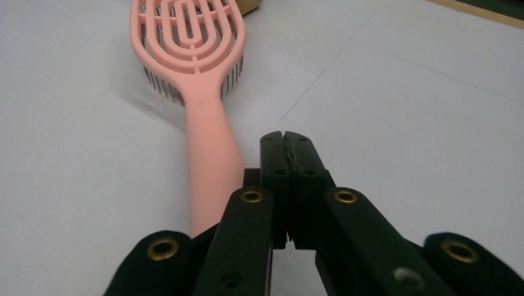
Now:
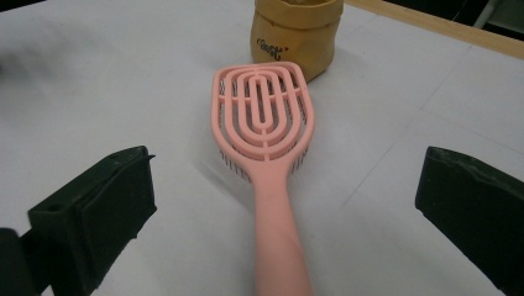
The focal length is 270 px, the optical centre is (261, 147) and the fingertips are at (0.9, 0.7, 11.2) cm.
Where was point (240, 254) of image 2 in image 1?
[175, 172]
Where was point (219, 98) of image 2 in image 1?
[139, 16]
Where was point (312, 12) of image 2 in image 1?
out of view
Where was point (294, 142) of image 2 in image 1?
[226, 55]
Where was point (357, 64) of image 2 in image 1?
[289, 3]
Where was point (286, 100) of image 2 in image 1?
[215, 20]
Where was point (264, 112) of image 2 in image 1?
[192, 29]
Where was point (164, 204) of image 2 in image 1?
[83, 132]
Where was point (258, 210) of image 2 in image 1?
[189, 118]
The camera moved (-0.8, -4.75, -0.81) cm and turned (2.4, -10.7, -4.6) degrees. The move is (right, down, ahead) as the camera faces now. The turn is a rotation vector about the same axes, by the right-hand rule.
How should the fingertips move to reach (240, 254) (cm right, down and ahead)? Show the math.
In image 1: (175, 172)
Lens distortion: small
Without the rotation = (175, 172) rotated by (-2.4, 10.7, 4.6) degrees = (226, 177)
Shift in y = 177 − 254 = -77 px
Pixels from centre = 177 − 147 = 30 px
Depth = (focal length × move down − pixels from centre × move ahead) ÷ shift = (270 × (-4.75) − 30 × (-0.81)) ÷ (-77) = (-1282.5 − (-24.3)) ÷ (-77) = -1258.2 ÷ (-77) = 16.3 cm
Right of the camera = (x − centre x) × depth ÷ focal length = (240 − 261) × 16.3 ÷ 270 = -1.3 cm
Down from the camera = (y − centre y) × depth ÷ focal length = (254 − 147) × 16.3 ÷ 270 = 6.5 cm
From the fingertips = (right, down, depth) − fingertips = (-1.3, 6.5, 16.3) − (0.9, 0.7, 11.2) = (-2.2, 5.8, 5.1) cm
Between the fingers? no
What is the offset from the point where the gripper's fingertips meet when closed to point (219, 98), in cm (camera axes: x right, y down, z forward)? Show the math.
In image 1: (139, 16)
Lens distortion: small
Without the rotation = (139, 16) rotated by (-2.4, 10.7, 4.6) degrees = (207, 30)
Shift in y = 30 − 98 = -68 px
Pixels from centre = 30 − 147 = -117 px
Depth = (focal length × move down − pixels from centre × move ahead) ÷ shift = (270 × (-4.75) − (-117) × (-0.81)) ÷ (-68) = (-1282.5 − 94.77) ÷ (-68) = -1377.27 ÷ (-68) = 20.3 cm
Right of the camera = (x − centre x) × depth ÷ focal length = (219 − 261) × 20.3 ÷ 270 = -3.2 cm
Down from the camera = (y − centre y) × depth ÷ focal length = (98 − 147) × 20.3 ÷ 270 = -3.7 cm
From the fingertips = (right, down, depth) − fingertips = (-3.2, -3.7, 20.3) − (0.9, 0.7, 11.2) = (-4.1, -4.4, 9.1) cm
Between the fingers? no
